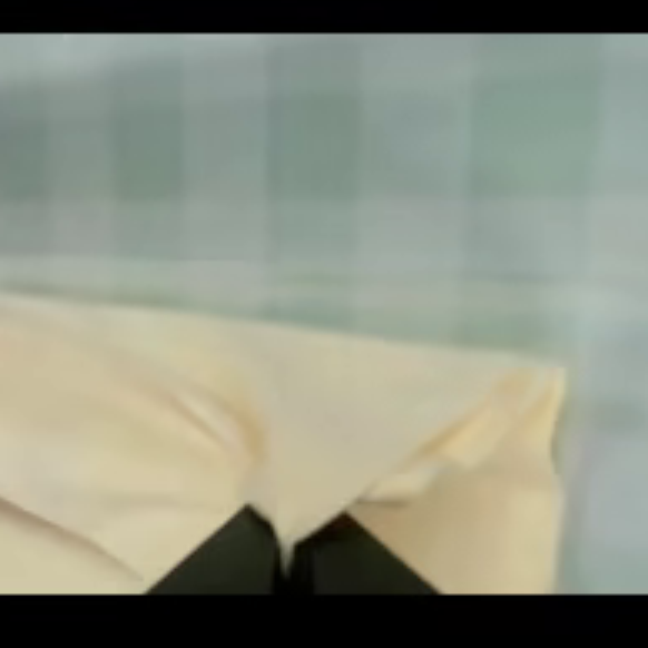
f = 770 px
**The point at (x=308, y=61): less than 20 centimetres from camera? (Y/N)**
N.

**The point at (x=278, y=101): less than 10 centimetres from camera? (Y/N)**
N.

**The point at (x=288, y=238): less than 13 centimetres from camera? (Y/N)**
N.

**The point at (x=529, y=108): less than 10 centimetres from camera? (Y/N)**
N.

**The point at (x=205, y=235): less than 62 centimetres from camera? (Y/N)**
Y.

